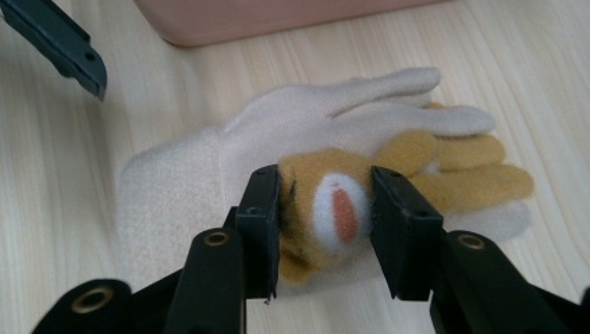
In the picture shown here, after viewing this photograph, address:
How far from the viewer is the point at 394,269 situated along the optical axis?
0.073 metres

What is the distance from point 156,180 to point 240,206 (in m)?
0.060

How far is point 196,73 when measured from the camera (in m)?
0.200

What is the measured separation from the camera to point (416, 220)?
65 millimetres

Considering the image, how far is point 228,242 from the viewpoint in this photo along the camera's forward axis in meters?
0.065

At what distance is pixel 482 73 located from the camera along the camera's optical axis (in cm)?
21.9

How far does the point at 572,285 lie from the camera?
0.192 meters

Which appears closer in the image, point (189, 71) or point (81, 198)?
point (81, 198)

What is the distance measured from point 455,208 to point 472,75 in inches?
6.45

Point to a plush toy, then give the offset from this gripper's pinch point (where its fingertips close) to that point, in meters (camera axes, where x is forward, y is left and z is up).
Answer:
[334,209], offset (-0.035, -0.001, -0.004)

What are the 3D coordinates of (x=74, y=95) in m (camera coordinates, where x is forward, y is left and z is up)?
(0.190, 0.139, 0.045)

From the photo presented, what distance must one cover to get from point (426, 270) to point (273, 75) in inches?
6.54

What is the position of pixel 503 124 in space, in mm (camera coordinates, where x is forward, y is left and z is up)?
(212, -147, 30)

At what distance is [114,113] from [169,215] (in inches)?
4.74

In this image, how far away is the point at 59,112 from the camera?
18.7 centimetres

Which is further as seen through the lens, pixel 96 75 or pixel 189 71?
pixel 189 71

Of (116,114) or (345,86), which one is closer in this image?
(345,86)

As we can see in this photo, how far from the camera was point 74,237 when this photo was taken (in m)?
0.172
